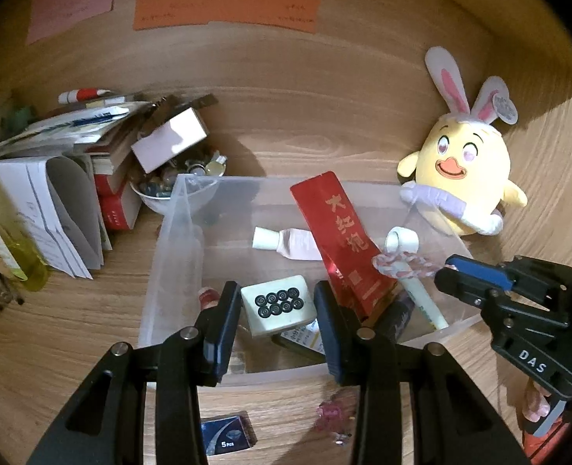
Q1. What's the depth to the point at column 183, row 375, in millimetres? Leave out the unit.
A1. 57

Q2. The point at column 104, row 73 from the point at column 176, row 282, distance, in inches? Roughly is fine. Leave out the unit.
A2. 10

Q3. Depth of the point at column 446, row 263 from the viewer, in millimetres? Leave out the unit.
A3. 156

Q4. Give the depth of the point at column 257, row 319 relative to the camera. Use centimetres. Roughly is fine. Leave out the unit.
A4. 11

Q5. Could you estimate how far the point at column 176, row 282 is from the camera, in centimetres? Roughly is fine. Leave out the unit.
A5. 15

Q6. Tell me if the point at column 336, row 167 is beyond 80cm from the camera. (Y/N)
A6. N

